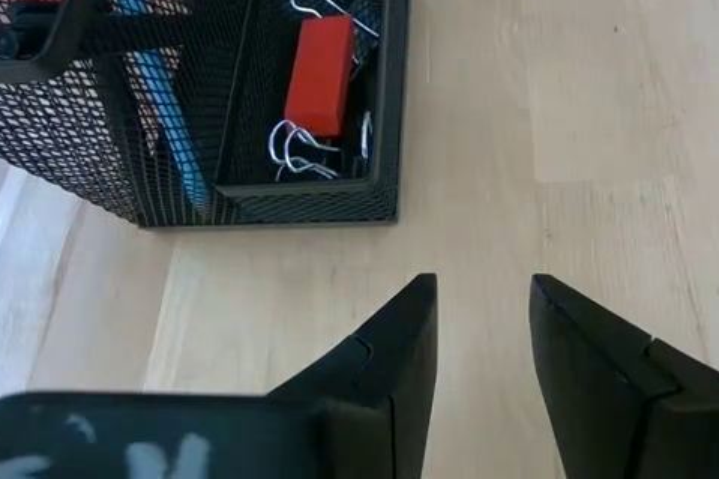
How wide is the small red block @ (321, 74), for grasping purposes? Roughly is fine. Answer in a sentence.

The real width of the small red block @ (321, 74) is roughly 2 cm.

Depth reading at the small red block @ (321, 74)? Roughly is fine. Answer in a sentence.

The camera is separated from the small red block @ (321, 74) by 17 cm.

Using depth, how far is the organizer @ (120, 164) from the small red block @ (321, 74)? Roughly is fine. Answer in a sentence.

The straight-line distance between the organizer @ (120, 164) and the small red block @ (321, 74) is 7 cm.

